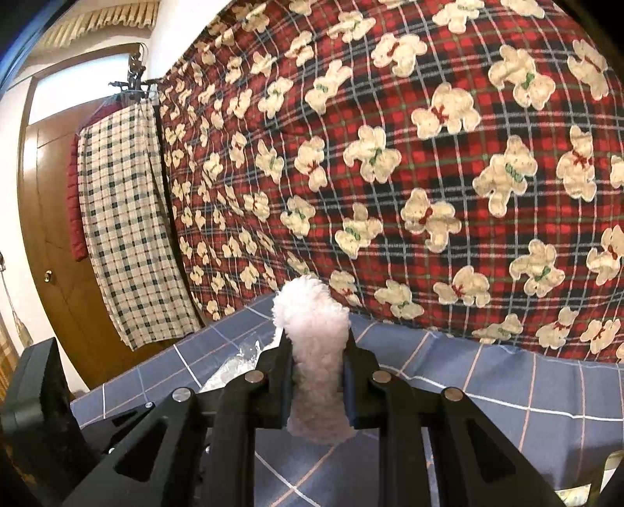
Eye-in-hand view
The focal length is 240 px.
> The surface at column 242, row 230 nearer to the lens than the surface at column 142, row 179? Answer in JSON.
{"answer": true}
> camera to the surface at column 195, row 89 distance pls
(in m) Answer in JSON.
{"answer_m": 0.456}
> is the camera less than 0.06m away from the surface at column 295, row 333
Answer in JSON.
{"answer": false}
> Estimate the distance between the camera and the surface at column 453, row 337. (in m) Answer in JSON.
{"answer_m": 0.291}
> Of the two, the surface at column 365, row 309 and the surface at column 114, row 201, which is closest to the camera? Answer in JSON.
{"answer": "surface at column 365, row 309"}
